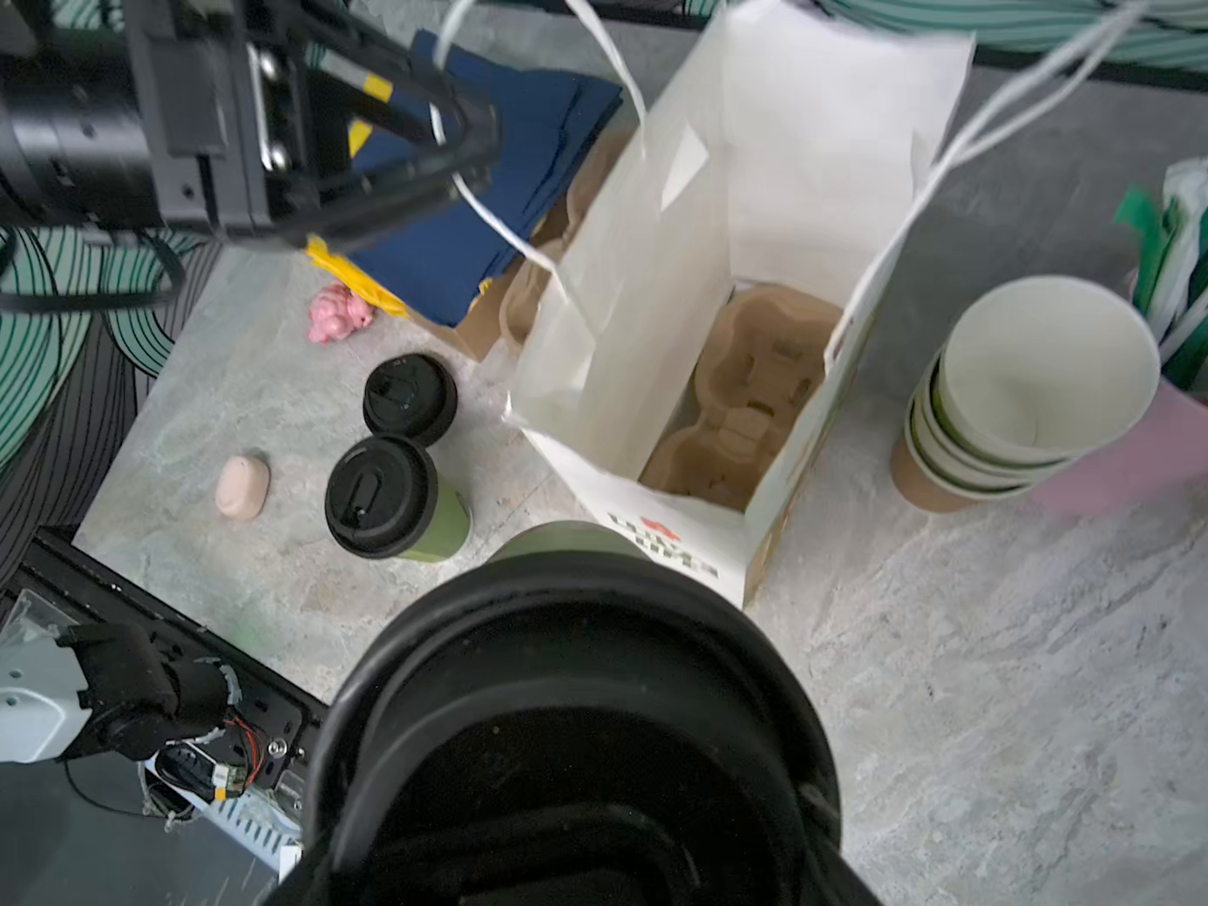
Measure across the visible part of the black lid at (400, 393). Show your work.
True span ≈ 8.9 cm
Opposite edges: (365, 384), (455, 408)
Apparent span = √((455 − 365)² + (408 − 384)²) = 93 px
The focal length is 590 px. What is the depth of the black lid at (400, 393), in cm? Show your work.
Depth = focal length × true span / apparent span = 590 × 8.9 / 93 = 56.5 cm
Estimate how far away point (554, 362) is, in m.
0.283
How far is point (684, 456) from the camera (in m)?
0.453
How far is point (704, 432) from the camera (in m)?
0.452
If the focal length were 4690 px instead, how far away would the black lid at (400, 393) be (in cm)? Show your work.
Depth = focal length × true span / apparent span = 4690 × 8.9 / 93 = 448.8 cm
